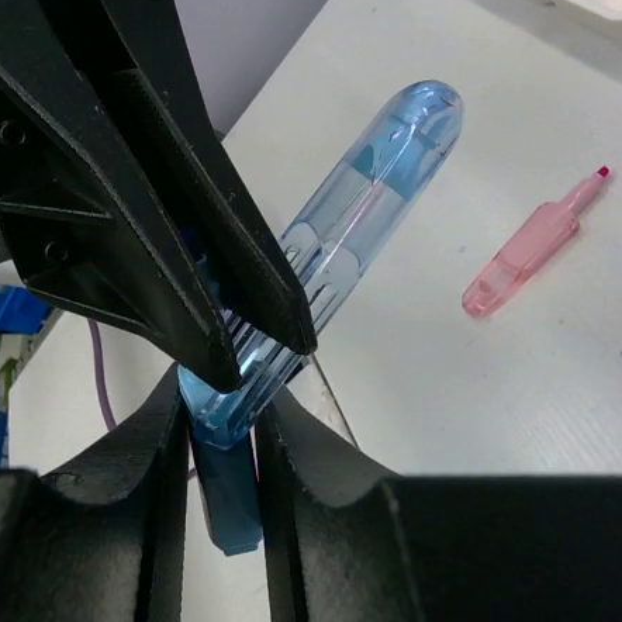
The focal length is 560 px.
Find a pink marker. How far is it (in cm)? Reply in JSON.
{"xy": [552, 224], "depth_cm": 33.4}
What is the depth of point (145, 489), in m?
0.070
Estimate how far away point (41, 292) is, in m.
0.135
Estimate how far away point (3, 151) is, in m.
0.125
